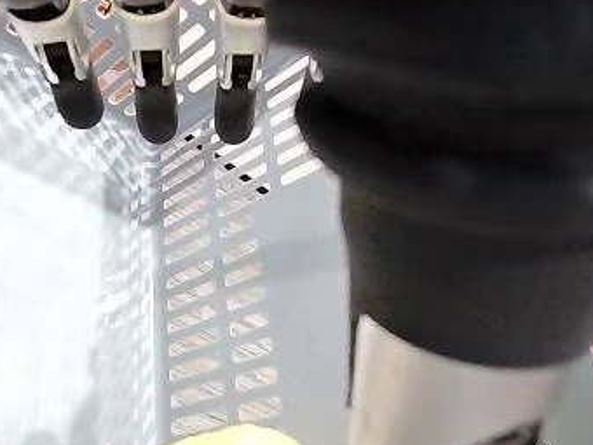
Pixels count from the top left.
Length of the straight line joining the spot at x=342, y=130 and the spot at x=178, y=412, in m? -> Approximately 0.242 meters.
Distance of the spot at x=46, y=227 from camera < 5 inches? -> No.
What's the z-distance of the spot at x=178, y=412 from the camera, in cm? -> It's roughly 26.8 centimeters from the lens.
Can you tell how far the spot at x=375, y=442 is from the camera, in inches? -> Roughly 3.2 inches from the viewpoint.
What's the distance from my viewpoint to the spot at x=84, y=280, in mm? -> 283 millimeters.
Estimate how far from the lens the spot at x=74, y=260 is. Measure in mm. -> 284 millimeters.
